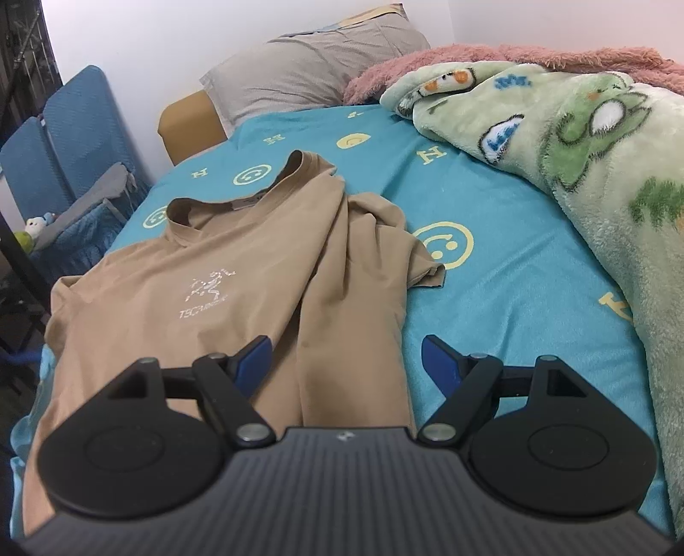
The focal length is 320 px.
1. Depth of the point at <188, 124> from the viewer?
Around 83.0 centimeters.
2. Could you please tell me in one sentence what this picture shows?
A tan shirt is spread out on a bed with a printed turquoise sheet, seen from just behind a black gripper.
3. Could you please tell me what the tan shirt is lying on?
The tan shirt is lying on the turquoise sheet on the bed.
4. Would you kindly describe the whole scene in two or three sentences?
A bed stands against a white wall, with a tan garment laid out over its turquoise sheet. There is a grey pillow at the far end and a fluffy pale green blanket with cartoon prints along the right side. The black gripper fills the bottom of the view, and blue padded panels can be seen at the left.
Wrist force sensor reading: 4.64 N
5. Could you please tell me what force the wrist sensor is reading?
The wrist force sensor is reading 4.64 N.
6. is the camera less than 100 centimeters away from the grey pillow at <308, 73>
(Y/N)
Y
